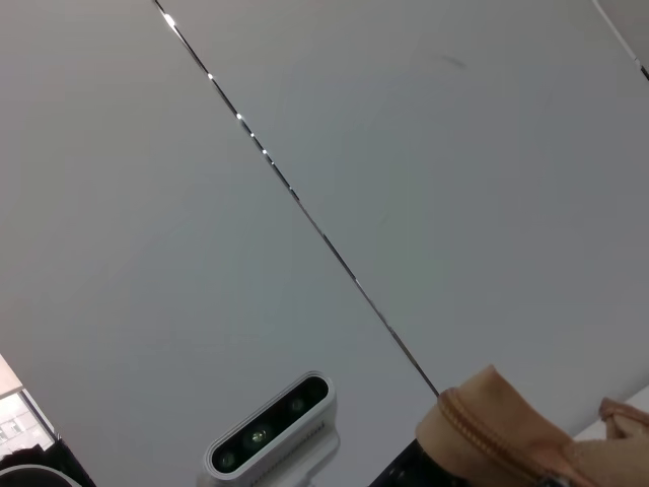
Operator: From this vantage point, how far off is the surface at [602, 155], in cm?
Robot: 70.1 cm.
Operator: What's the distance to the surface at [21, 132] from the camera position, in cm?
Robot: 71.1 cm.
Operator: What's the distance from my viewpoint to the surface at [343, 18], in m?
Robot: 0.700 m.
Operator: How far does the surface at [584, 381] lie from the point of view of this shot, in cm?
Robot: 71.4 cm.
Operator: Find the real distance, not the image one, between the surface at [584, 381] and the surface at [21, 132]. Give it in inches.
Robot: 27.9 in.
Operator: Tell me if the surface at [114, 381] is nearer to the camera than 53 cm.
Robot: No.
